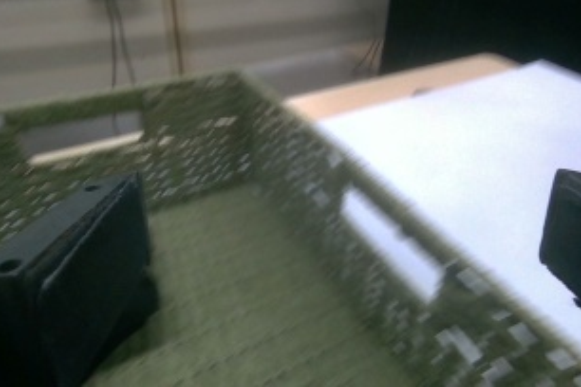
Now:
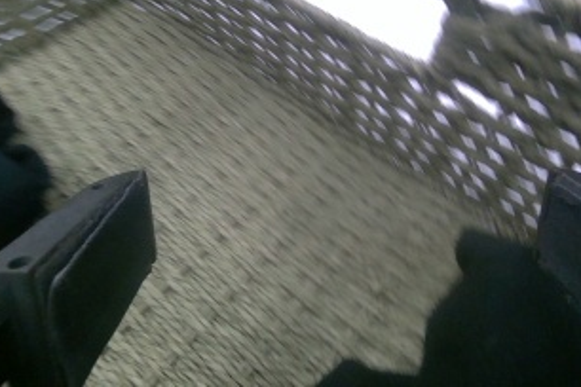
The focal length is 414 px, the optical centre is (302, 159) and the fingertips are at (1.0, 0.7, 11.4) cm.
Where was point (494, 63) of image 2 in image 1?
[469, 328]
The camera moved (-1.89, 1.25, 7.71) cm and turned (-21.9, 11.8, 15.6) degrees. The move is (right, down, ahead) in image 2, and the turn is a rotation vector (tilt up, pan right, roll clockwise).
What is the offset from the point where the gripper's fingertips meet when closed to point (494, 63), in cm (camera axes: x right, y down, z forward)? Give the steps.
Same point in image 1: (469, 328)
Lens distortion: small
Without the rotation = (469, 328) rotated by (21.9, -11.8, -15.6) degrees = (384, 124)
Parallax in x = 384 - 494 = -110 px
Pixels from centre = 384 - 302 = 82 px
Depth = (focal length * move right - pixels from centre * move ahead) / parallax = (414 * (-1.89) - 82 * 7.71) / (-110) = (-782.46 - 632.22) / (-110) = -1414.68 / (-110) = 12.9 cm
Right of the camera = (x - centre x) * depth / focal length = (494 - 302) * 12.9 / 414 = 6.0 cm
Down from the camera = (y - centre y) * depth / focal length = (63 - 159) * 12.9 / 414 = -3.0 cm
Offset = (right, down, depth) - fingertips = (6.0, -3.0, 12.9) - (1.0, 0.7, 11.4) = (5.0, -3.7, 1.5) cm
Is that point where the fingertips would close? no
